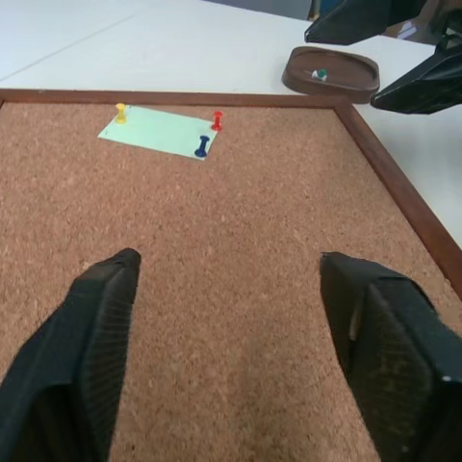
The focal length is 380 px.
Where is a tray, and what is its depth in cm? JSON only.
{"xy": [333, 72], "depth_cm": 36.9}
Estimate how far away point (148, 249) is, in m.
0.192
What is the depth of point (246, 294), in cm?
17.6
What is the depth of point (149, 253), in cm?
19.0
